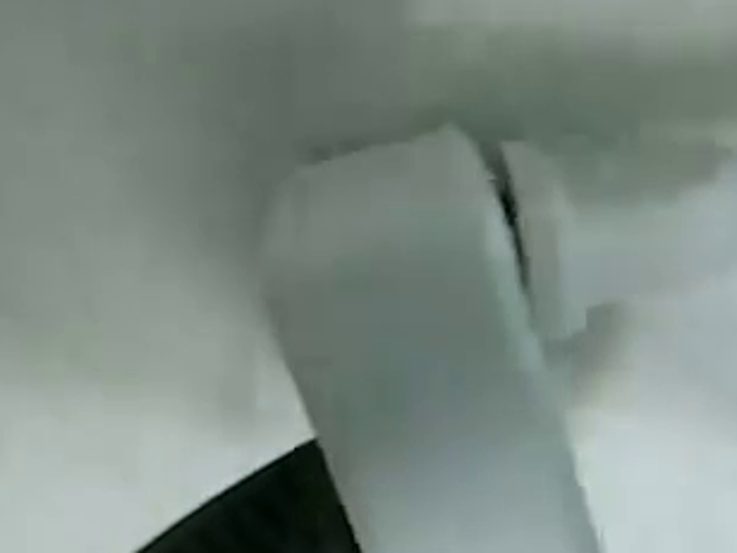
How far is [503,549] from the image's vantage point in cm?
11.3

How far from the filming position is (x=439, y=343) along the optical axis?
0.345 ft

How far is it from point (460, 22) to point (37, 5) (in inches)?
1.62

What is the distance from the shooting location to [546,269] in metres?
0.107

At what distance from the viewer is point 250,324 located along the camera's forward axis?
12.2cm

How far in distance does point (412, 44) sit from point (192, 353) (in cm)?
4.4

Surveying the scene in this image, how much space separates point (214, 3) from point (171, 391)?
0.150 ft

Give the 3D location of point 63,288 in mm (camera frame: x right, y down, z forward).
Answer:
(-34, 1, 122)

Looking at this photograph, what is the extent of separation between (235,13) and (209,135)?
0.042 ft

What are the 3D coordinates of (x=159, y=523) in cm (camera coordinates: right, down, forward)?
(-2.6, 3.1, 13.7)

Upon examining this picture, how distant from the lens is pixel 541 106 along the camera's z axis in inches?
4.26

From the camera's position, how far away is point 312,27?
10.7 cm

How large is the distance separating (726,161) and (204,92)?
53 mm

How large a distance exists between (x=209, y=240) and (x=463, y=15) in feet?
0.119

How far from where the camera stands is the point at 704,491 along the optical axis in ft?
0.419

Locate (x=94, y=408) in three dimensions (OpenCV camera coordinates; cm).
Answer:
(-3.2, 1.6, 13.0)

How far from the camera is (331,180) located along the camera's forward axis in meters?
0.108

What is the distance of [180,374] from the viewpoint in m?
0.126
